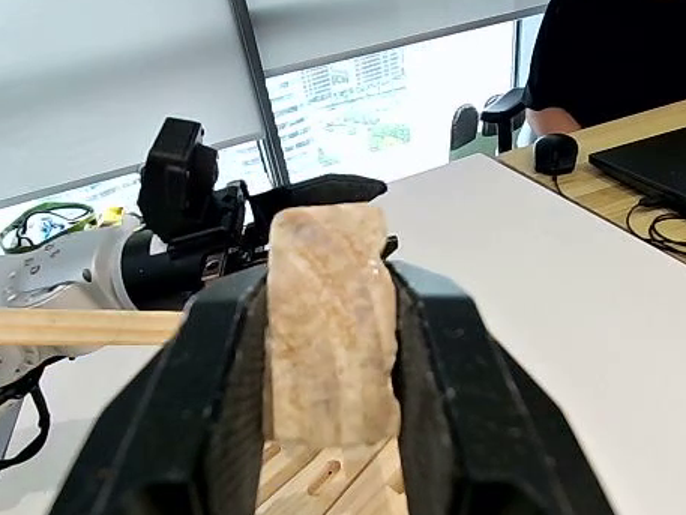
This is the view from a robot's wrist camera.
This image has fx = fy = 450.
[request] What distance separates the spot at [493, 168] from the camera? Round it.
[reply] I'd say 0.73 meters.
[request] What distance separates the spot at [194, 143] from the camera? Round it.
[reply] I'd say 0.20 meters.
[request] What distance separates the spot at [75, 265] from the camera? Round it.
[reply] I'd say 0.24 meters.
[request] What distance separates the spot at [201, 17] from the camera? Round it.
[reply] I'd say 1.38 meters.
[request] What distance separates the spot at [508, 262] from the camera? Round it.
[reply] I'd say 0.53 meters.
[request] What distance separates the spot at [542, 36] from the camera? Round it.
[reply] I'd say 1.05 meters.
